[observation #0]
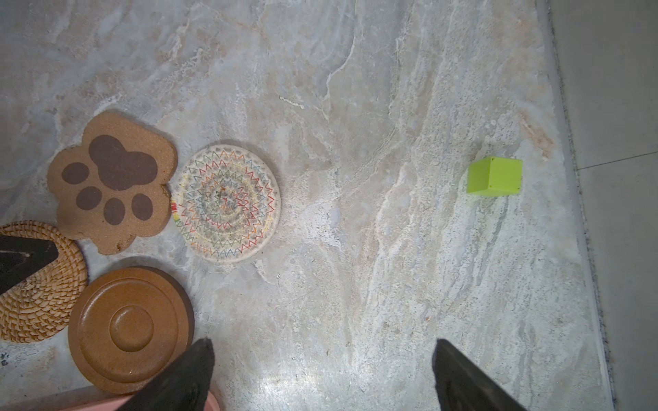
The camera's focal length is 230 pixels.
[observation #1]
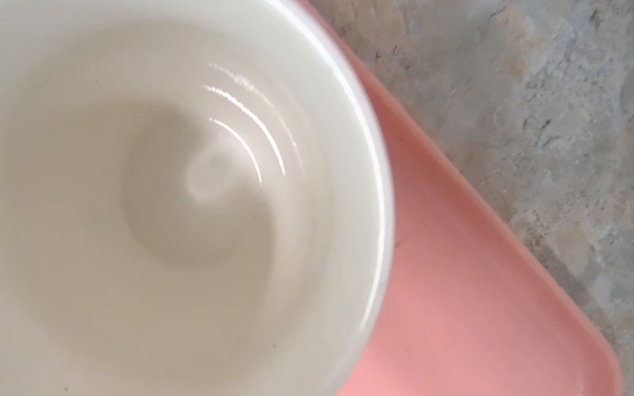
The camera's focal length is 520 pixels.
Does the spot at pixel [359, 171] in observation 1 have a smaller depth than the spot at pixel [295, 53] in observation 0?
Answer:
yes
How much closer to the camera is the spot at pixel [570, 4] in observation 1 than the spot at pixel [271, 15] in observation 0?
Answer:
4.3 cm
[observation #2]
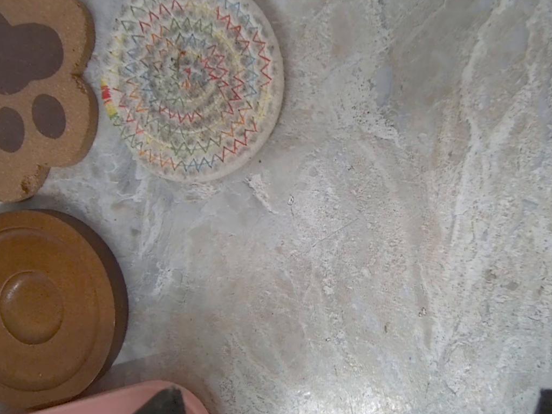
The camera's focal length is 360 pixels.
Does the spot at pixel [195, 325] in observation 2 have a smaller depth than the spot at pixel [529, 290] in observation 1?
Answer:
no
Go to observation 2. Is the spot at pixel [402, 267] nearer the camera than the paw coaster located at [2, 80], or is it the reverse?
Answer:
the spot at pixel [402, 267]
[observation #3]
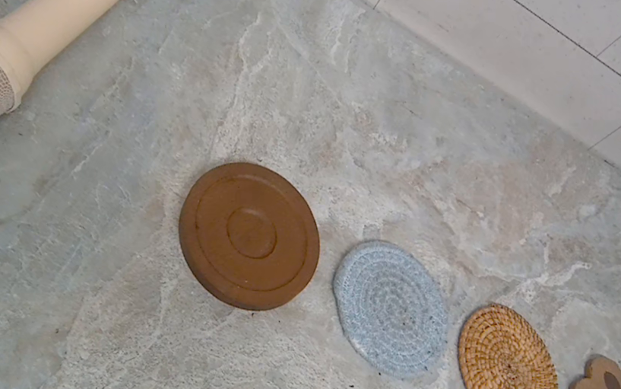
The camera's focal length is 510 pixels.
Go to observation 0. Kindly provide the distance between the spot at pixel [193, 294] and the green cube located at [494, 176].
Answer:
31.0 cm
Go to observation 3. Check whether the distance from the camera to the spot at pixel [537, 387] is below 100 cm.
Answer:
yes
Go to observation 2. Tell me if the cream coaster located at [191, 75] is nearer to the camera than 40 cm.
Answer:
yes
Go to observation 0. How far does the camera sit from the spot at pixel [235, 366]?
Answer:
23.2 cm
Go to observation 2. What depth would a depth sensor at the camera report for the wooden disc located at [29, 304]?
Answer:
26.2 cm
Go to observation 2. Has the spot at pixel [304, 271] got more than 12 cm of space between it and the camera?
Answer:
yes
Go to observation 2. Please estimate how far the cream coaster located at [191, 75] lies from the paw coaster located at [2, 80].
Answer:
11.6 cm
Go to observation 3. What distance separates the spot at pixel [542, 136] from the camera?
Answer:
62.0 cm
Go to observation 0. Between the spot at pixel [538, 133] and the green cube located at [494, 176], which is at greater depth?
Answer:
the spot at pixel [538, 133]
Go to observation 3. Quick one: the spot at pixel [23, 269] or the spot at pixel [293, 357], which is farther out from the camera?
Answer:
the spot at pixel [293, 357]
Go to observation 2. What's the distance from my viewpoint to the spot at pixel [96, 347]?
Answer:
24.4 cm
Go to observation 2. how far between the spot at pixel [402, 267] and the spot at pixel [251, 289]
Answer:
9.0 cm
